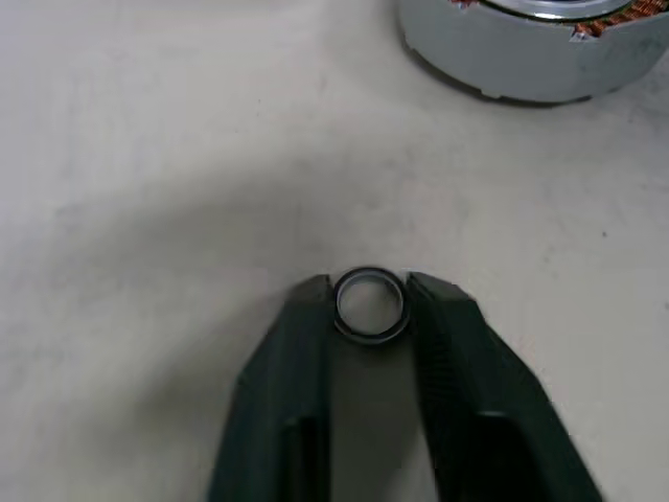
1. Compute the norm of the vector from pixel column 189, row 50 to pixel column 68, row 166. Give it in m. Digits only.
0.059
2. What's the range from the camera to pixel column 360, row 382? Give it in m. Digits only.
0.091
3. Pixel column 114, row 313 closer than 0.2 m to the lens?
Yes.
